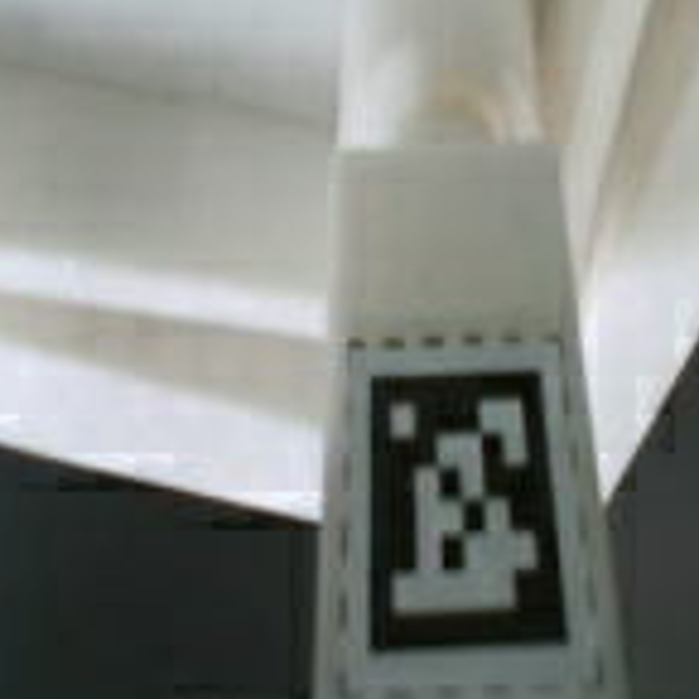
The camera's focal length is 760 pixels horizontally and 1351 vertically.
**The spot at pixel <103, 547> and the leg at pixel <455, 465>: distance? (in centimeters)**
18.1 cm.

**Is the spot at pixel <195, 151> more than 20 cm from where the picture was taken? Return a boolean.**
False

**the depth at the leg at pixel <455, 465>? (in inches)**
3.0 in.

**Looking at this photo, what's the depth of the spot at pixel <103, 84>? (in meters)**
0.149 m.

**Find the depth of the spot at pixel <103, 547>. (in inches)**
9.2 in.

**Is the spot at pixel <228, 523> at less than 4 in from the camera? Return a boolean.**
False

